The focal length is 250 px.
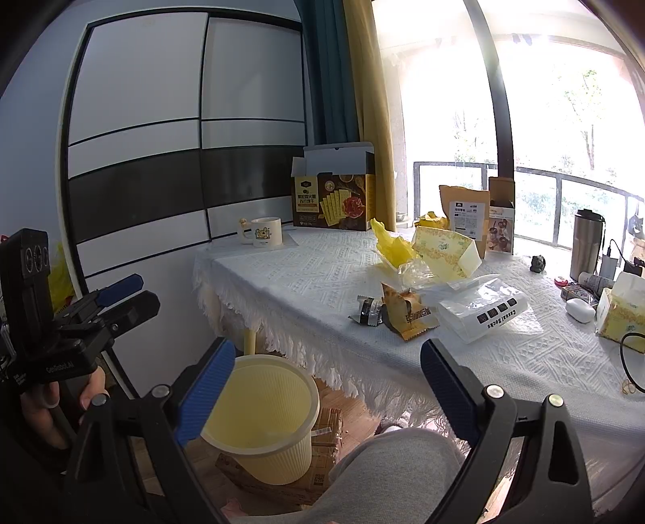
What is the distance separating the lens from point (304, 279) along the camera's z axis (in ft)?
1.65

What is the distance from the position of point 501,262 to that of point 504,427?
2.021 feet

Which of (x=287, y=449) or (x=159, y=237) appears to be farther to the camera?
(x=159, y=237)

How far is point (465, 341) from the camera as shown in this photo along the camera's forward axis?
259 millimetres

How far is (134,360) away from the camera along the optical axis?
2.479 feet

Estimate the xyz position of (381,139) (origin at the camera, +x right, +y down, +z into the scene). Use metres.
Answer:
(0.213, -0.496, 0.831)

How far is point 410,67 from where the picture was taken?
1.75 metres

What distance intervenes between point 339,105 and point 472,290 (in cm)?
93.9

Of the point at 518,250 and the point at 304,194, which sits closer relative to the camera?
the point at 518,250

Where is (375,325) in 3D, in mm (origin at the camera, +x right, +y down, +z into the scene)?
(67, 75, 323)

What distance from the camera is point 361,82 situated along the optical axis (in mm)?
783

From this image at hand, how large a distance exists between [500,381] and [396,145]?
2.61 meters

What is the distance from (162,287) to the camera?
0.81 m

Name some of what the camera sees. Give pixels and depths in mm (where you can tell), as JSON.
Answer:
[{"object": "brown-orange snack wrapper", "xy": [409, 315], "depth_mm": 288}, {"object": "yellow patterned pack", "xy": [445, 251], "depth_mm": 381}, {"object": "small silver-black wrapper", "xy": [369, 311], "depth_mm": 325}, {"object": "steel flask", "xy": [586, 241]}, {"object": "tissue box", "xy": [621, 310]}, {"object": "white-clothed table", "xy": [306, 282], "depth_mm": 491}]

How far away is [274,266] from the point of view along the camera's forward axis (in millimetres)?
588

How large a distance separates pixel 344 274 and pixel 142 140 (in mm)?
854

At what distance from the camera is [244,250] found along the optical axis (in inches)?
29.06

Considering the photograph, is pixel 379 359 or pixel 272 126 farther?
pixel 272 126
